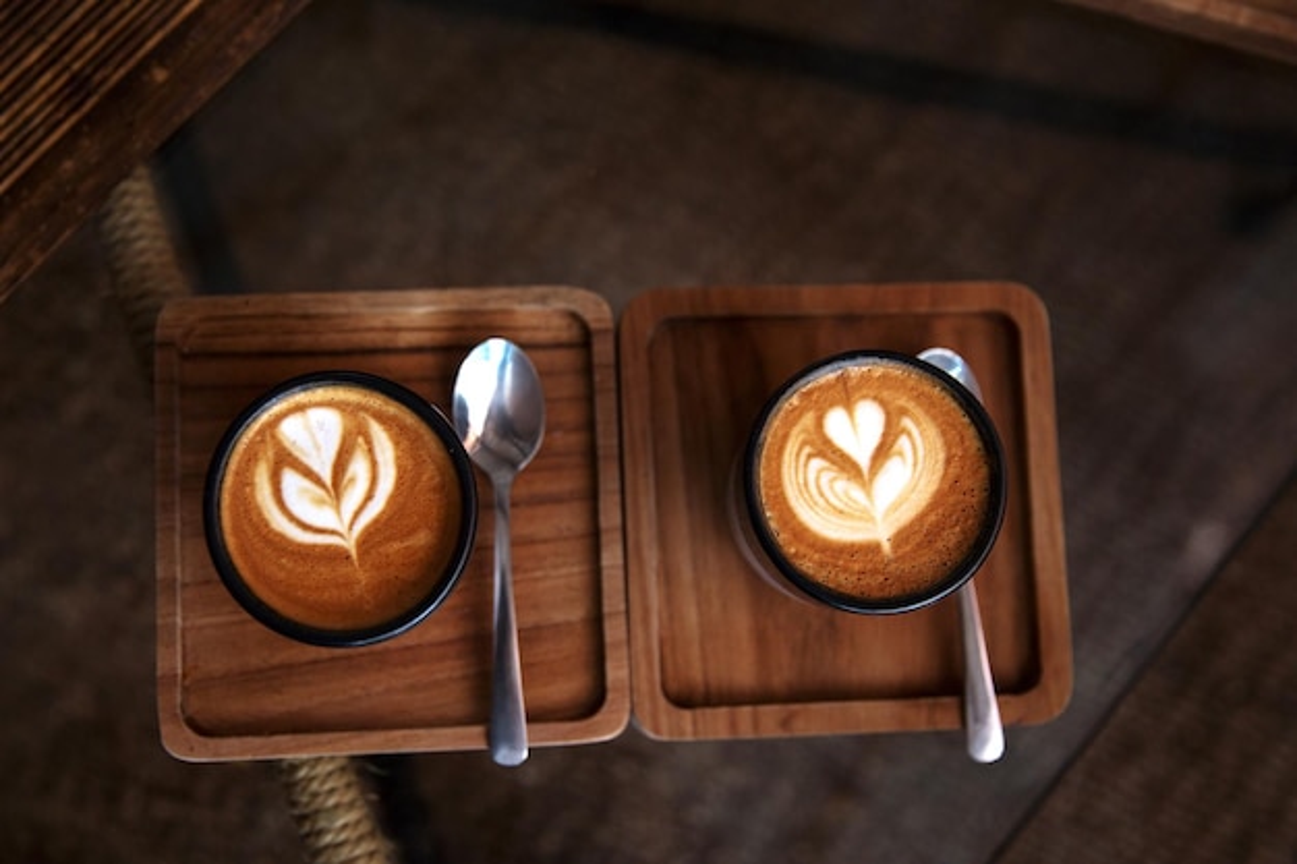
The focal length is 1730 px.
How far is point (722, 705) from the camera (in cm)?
55.0
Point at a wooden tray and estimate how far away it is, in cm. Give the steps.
Location: (454, 645)
Edges: (181, 757), (608, 309)
Size in pixels = √((608 − 181)² + (757 − 309)²) = 619 px
Actual size ≈ 19.5 cm
Depth = focal length × actual size ÷ size in pixels = 1730 × 19.5 ÷ 619 = 54.5 cm
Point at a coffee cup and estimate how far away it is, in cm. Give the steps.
Location: (340, 508)
Edges: (324, 645), (355, 373)
Size in pixels = √((355 − 324)² + (645 − 373)²) = 274 px
Actual size ≈ 8.1 cm
Depth = focal length × actual size ÷ size in pixels = 1730 × 8.1 ÷ 274 = 51.1 cm
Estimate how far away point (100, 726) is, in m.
0.668
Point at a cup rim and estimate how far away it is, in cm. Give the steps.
Location: (344, 632)
Edges: (272, 628), (411, 390)
Size in pixels = √((411 − 272)² + (628 − 390)²) = 276 px
Actual size ≈ 7.9 cm
Depth = focal length × actual size ÷ size in pixels = 1730 × 7.9 ÷ 276 = 49.5 cm
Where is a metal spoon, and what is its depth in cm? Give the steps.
Location: (500, 458)
Edges: (496, 338), (512, 765)
Size in pixels = √((512 − 496)² + (765 − 338)²) = 427 px
Actual size ≈ 13.4 cm
Depth = focal length × actual size ÷ size in pixels = 1730 × 13.4 ÷ 427 = 54.3 cm
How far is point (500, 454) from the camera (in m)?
0.546
